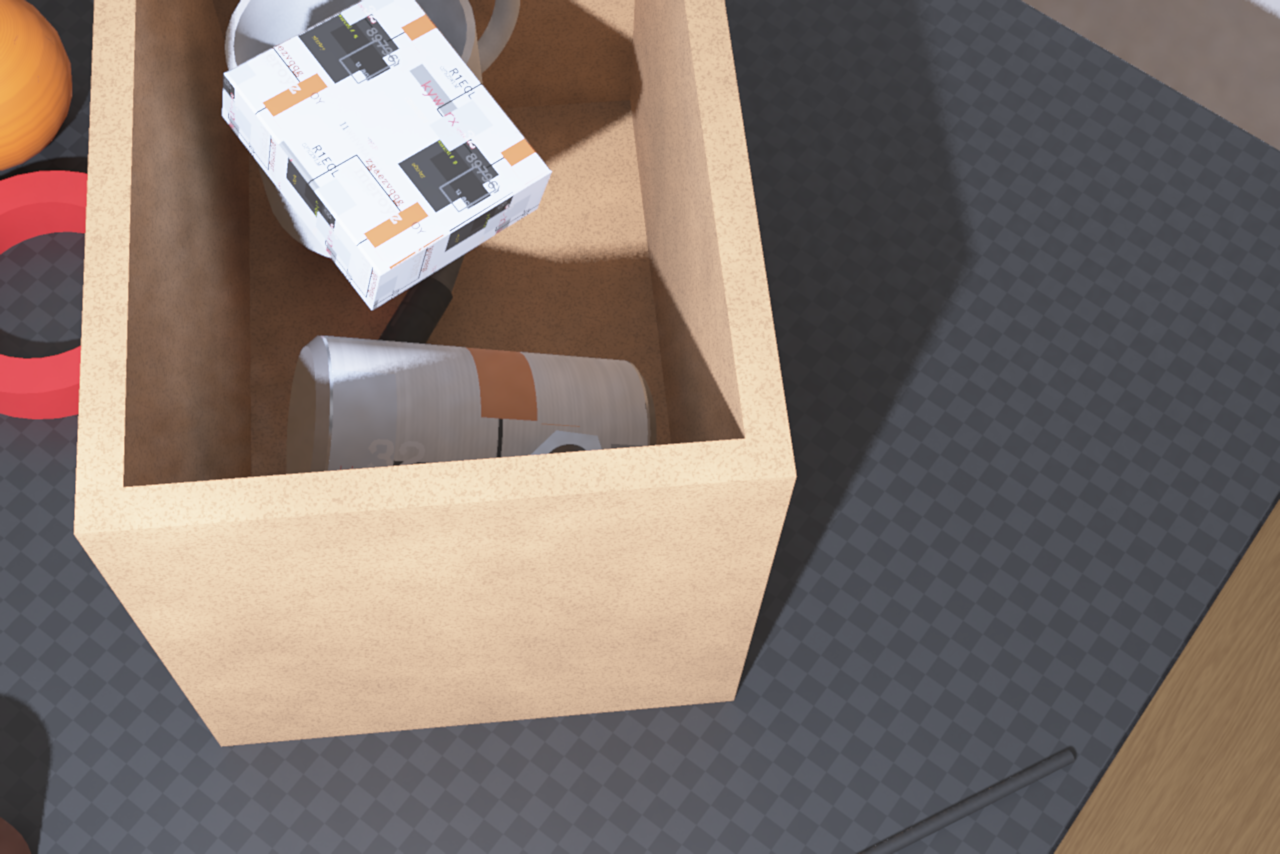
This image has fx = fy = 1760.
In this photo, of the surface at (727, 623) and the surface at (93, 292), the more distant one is the surface at (727, 623).
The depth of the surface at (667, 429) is 74.1 cm.
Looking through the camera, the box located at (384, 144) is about 58.4 cm away.
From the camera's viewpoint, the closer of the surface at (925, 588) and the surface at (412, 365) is the surface at (412, 365).
